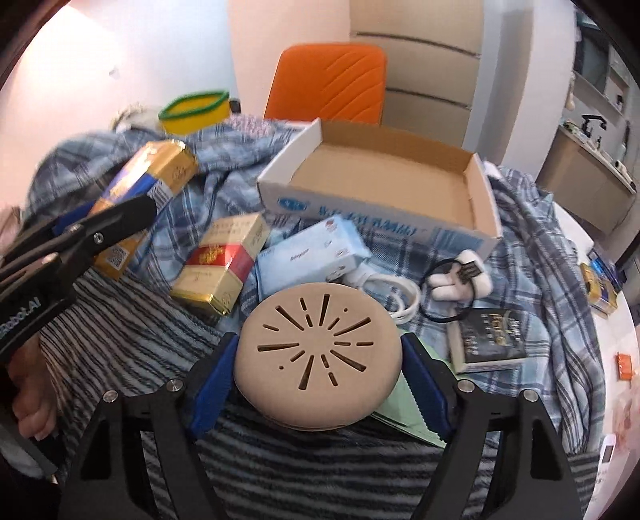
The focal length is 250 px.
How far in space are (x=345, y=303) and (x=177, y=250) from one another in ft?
0.628

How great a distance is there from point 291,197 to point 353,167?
0.124 metres

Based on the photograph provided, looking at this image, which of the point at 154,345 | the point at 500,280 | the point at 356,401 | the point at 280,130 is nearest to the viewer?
the point at 356,401

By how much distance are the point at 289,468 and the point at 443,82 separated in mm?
1119

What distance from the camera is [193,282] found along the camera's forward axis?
0.168 m

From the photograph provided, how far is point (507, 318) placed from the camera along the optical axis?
145mm

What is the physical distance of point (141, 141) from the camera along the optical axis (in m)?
0.220

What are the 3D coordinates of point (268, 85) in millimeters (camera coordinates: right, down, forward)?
(-349, -1258, 1303)

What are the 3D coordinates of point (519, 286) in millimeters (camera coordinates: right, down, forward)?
(195, 16, 182)

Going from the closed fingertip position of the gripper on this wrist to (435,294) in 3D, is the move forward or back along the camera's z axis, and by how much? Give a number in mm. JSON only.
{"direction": "forward", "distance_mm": 52}

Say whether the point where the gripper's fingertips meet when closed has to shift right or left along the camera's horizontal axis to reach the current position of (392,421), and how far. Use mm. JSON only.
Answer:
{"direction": "right", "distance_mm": 39}

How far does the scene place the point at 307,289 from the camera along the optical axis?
127 millimetres

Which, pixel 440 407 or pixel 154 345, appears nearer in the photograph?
pixel 440 407

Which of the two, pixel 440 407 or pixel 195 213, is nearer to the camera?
pixel 440 407

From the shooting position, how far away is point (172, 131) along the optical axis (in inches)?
13.84

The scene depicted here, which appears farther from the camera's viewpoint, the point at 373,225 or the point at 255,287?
the point at 373,225

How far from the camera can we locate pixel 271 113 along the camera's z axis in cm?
64.7

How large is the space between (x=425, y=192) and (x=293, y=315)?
239 mm

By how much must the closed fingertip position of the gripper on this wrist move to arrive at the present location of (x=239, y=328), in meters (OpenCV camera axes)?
(-0.061, 0.008, 0.045)

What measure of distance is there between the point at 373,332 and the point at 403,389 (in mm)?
54

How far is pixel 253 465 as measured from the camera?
93 millimetres

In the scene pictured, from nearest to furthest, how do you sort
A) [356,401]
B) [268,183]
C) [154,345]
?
[356,401] → [154,345] → [268,183]

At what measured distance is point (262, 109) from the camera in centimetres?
148.0

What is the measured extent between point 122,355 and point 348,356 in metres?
0.144

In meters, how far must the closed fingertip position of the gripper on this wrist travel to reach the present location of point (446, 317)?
0.111

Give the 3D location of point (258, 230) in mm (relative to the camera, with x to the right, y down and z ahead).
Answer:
(-51, -33, 197)

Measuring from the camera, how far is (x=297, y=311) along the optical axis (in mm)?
118
